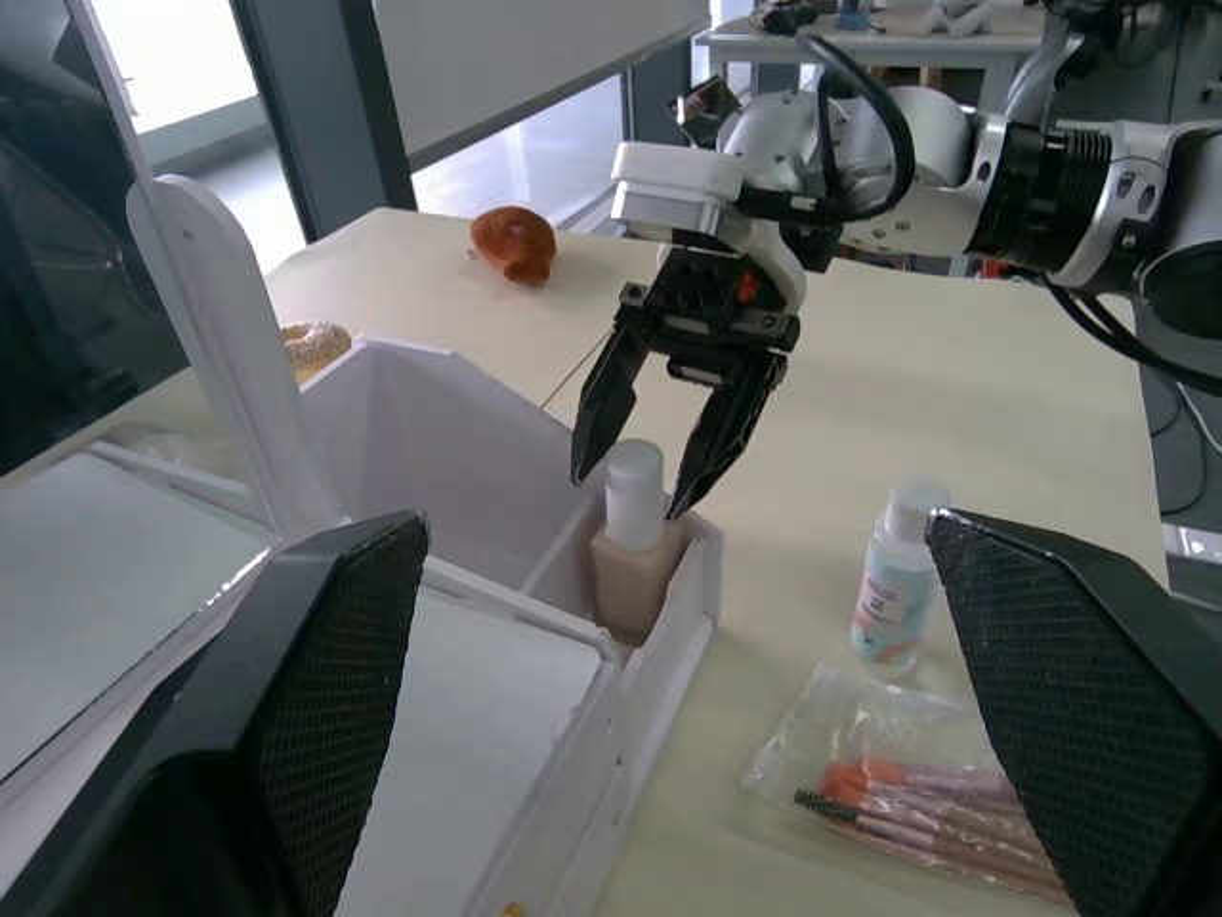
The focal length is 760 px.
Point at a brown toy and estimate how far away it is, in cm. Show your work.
Location: (516, 239)
Endpoints: (488, 212), (548, 273)
Span in the image = sqrt((548 - 488)^2 + (273 - 212)^2) = 86 px
True span ≈ 8.3 cm
Distance from the camera = focal length * true span / span in the image = 760 * 8.3 / 86 = 73.3 cm
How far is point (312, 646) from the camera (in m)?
0.067
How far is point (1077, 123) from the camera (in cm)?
29.8
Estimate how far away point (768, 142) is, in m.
0.280
